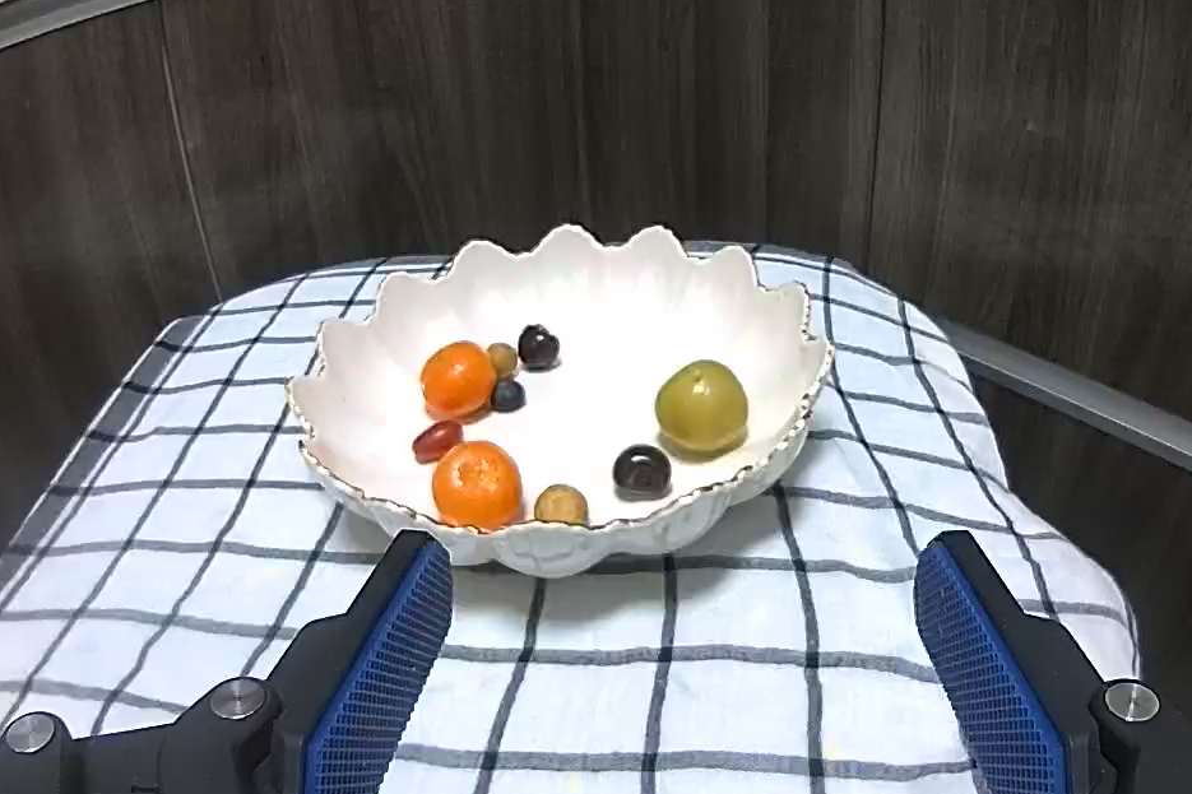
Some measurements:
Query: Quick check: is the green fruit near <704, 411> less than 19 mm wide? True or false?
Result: false
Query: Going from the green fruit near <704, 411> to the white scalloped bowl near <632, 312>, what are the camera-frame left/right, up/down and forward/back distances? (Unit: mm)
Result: 43 to the left, 50 up and 113 forward
